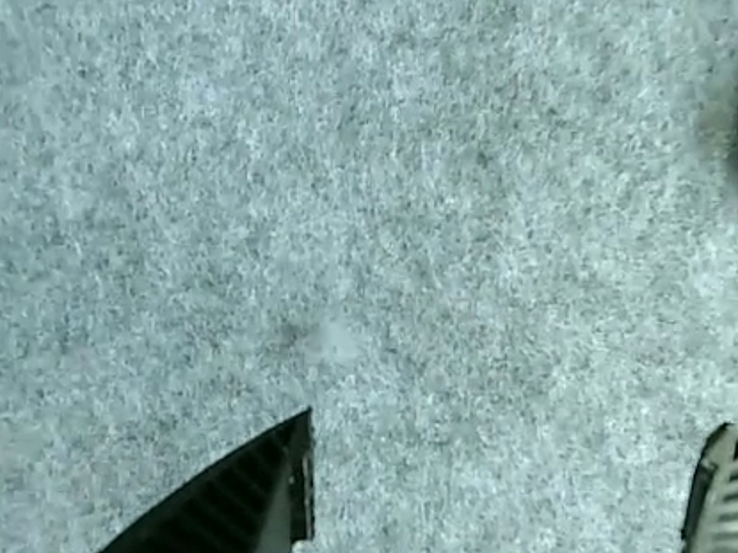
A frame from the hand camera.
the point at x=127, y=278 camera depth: 15.9 centimeters
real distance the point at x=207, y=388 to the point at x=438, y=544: 6.0 centimeters
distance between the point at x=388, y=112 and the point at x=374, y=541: 8.9 centimeters
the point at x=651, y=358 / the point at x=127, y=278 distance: 10.9 centimeters
